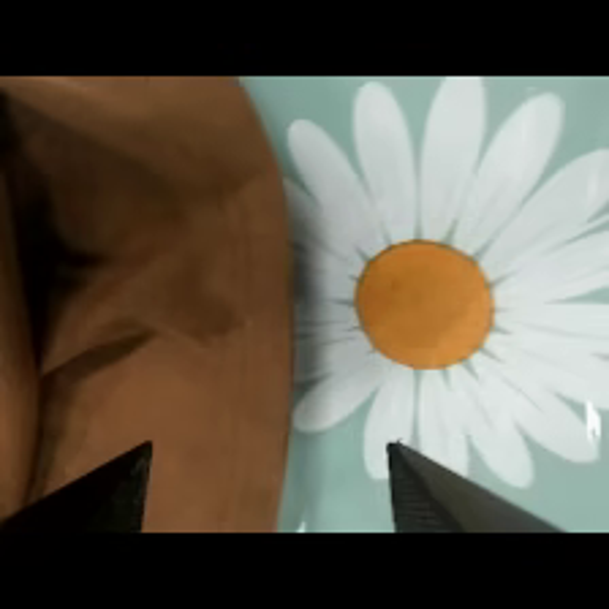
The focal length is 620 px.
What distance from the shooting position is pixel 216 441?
0.231 m

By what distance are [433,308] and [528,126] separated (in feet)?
0.182

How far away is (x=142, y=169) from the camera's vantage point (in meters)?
0.200

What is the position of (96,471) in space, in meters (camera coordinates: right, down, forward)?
(-0.045, 0.036, 0.166)

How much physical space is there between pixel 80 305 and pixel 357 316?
9.8cm

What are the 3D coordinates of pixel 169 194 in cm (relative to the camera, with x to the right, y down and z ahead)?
(-3.1, -4.7, 20.3)

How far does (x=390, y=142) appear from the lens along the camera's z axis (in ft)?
0.566

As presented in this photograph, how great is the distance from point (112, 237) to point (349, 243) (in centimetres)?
8.3

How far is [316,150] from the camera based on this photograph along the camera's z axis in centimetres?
18.1

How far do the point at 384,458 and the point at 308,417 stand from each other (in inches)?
1.17

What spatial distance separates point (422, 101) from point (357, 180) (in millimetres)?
27

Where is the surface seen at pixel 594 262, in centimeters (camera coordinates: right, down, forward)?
(8.8, -2.0, 16.7)

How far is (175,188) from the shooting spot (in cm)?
20.0

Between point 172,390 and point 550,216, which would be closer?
point 550,216

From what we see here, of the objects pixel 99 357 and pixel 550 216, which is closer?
pixel 550 216

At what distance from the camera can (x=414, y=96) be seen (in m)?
0.166

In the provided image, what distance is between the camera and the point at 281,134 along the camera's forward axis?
18.2 cm

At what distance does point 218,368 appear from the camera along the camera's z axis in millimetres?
220

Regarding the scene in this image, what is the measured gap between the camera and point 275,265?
7.71 inches
